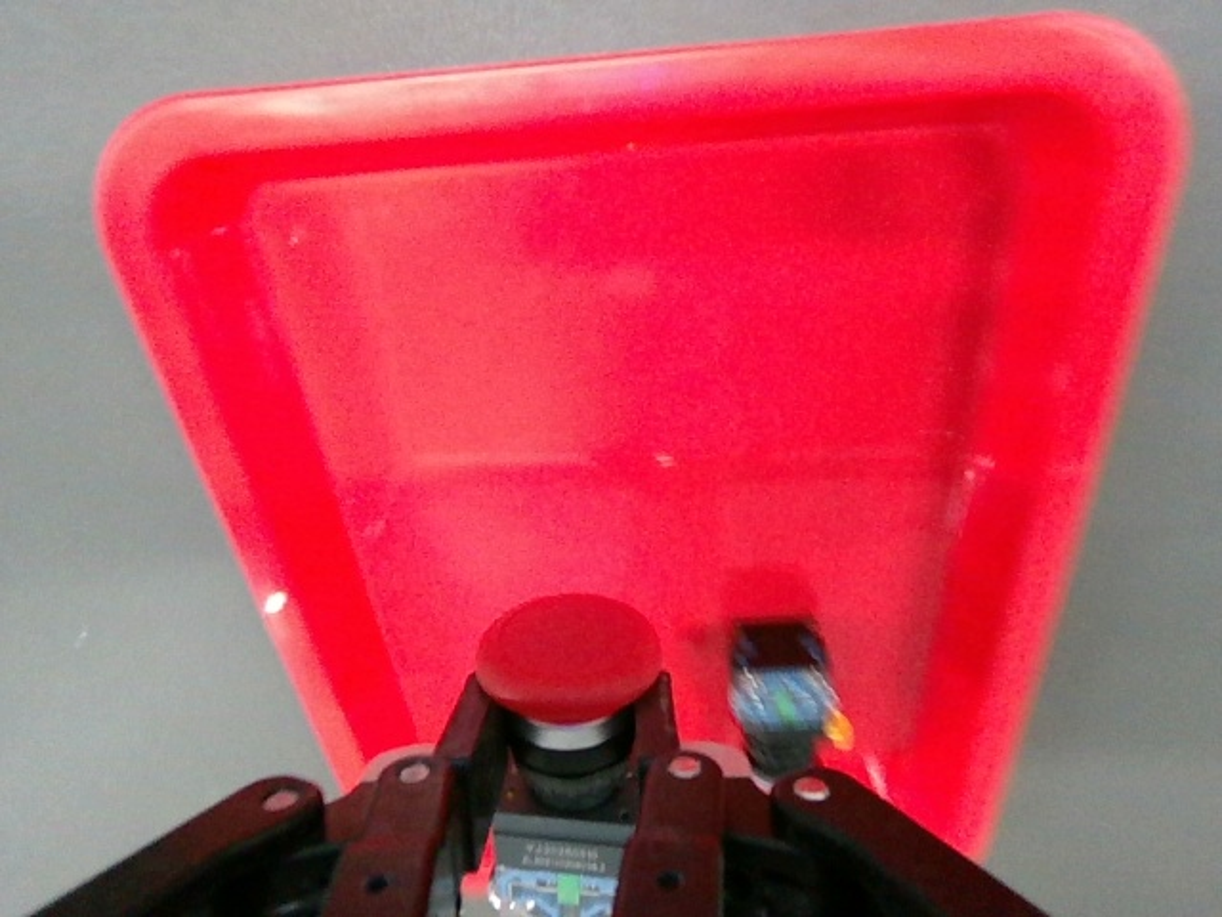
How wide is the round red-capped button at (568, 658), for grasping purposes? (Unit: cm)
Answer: In reality, the round red-capped button at (568, 658) is 3.8 centimetres wide.
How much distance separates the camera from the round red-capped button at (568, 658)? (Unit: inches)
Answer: The estimated depth of the round red-capped button at (568, 658) from the camera is 6.0 inches.
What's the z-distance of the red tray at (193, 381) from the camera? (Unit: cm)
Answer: From where the picture was taken, the red tray at (193, 381) is about 21.7 centimetres away.
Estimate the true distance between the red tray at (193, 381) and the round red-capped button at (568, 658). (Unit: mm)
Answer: The distance from the red tray at (193, 381) to the round red-capped button at (568, 658) is 147 millimetres.
